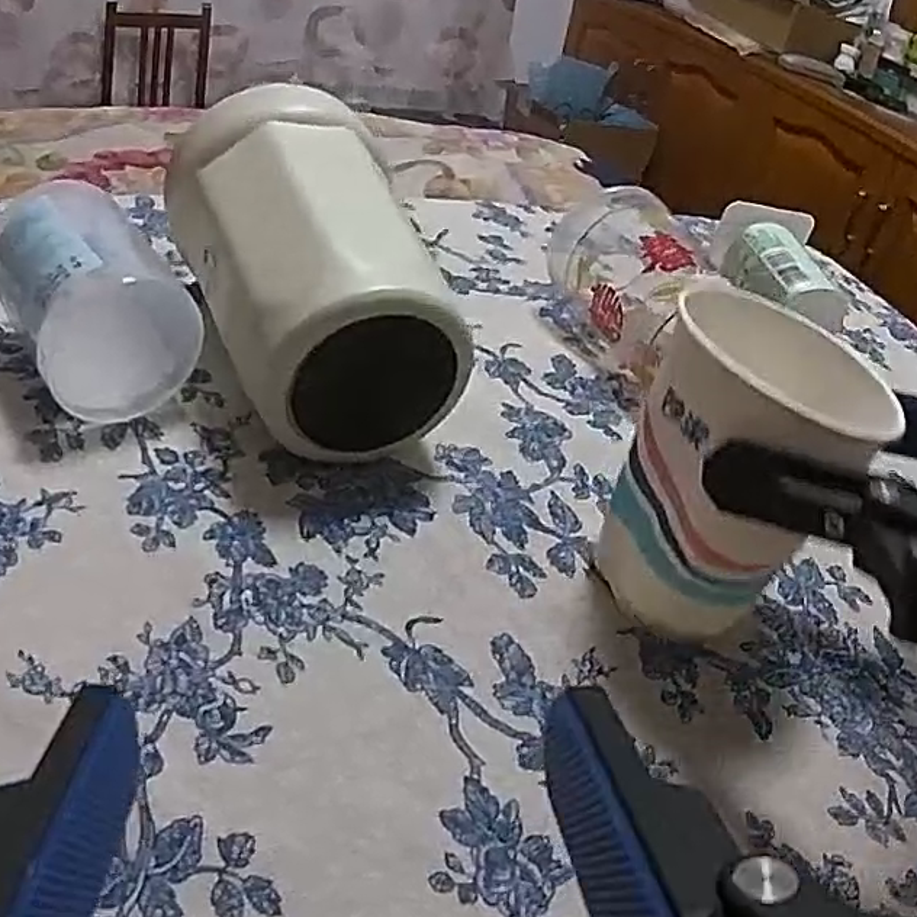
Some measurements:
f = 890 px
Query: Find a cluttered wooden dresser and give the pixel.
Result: (836, 153)
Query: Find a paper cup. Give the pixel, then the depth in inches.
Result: (678, 507), 8.8 inches
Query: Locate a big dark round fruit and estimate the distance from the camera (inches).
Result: This image doesn't seem to have a big dark round fruit in it.
